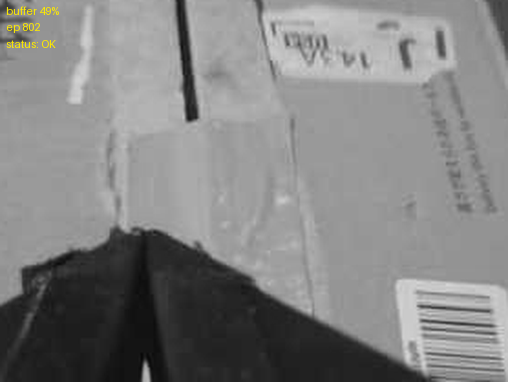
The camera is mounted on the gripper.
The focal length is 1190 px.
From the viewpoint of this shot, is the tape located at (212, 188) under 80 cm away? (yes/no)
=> Yes.
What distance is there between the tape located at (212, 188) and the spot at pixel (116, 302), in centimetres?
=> roughly 20.7 cm
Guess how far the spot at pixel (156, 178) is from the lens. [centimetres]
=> 34.0 cm or so.
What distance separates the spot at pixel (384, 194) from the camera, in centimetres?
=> The depth is 34.3 cm.
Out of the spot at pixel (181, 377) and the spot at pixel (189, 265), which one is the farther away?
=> Looks like the spot at pixel (189, 265).
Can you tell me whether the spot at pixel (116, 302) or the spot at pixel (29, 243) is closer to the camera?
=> Should be the spot at pixel (116, 302).
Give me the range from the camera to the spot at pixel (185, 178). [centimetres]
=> It's 33.7 cm away.
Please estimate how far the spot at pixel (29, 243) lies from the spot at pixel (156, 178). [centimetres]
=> Close to 4.1 cm.
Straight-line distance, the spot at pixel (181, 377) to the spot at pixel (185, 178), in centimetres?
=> It comes to 23.4 cm.
